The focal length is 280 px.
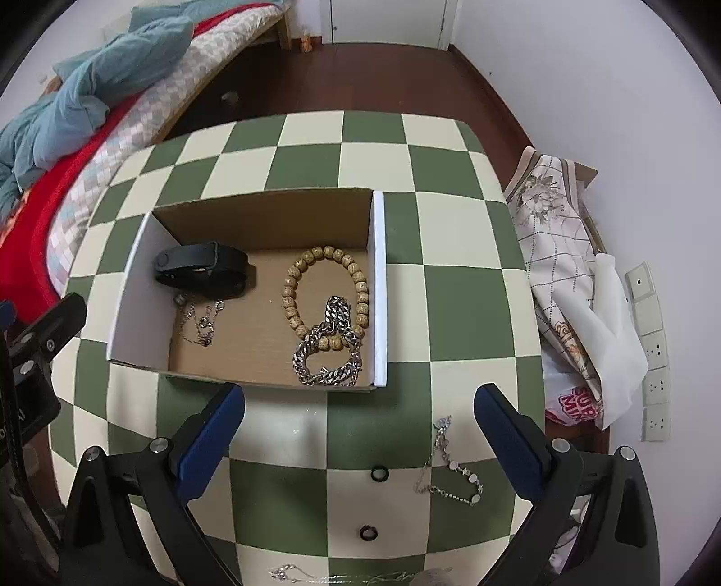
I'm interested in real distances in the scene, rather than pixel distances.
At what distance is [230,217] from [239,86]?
1649mm

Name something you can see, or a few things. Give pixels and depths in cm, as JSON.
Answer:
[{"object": "box", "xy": [381, 289], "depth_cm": 14.5}]

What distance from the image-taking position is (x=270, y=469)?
17.5cm

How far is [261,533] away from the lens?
6.10 inches

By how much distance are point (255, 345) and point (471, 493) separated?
8.20 inches

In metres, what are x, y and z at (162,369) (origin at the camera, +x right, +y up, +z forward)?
(-0.165, -0.054, 0.188)

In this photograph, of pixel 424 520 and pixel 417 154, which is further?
pixel 417 154

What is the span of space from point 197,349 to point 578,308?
626 mm

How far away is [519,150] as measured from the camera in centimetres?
94.3

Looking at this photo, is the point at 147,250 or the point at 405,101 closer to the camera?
the point at 147,250

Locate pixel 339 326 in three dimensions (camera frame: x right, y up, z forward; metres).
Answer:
(-0.015, -0.015, 0.208)

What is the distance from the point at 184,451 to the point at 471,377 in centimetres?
19.7

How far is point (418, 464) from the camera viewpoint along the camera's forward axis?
178 millimetres

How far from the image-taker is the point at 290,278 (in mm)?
218

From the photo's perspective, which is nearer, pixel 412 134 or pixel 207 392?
pixel 207 392

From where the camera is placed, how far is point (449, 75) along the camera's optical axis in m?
1.200

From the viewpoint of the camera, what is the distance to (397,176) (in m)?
0.265

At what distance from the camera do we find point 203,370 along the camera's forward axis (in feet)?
0.650
